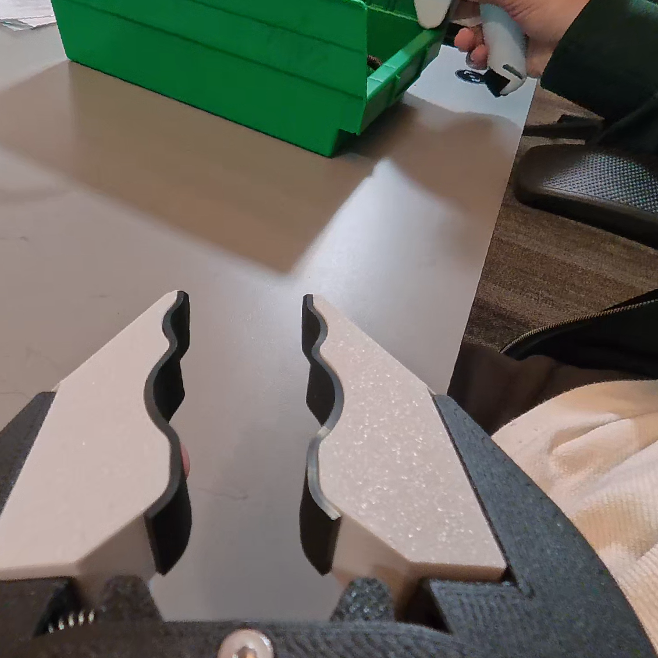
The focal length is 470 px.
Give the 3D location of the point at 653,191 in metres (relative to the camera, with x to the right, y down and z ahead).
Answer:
(0.184, -0.079, 0.313)

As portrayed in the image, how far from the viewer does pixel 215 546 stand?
16.4 centimetres

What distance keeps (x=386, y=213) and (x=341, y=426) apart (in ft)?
0.868

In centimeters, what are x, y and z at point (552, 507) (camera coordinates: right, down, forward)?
(3.3, 2.7, 7.7)

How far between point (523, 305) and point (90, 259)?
4.582 feet

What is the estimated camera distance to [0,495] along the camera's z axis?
6.4 cm

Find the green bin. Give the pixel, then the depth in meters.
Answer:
(209,36), 0.326 meters

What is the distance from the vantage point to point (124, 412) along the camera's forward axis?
0.082 metres

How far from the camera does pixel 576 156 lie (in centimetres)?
33.5

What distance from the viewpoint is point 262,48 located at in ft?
1.043

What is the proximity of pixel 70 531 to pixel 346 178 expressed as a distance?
1.061 ft

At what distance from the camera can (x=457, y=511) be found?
0.074 m

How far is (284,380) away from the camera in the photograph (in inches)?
8.66

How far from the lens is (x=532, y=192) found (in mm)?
321
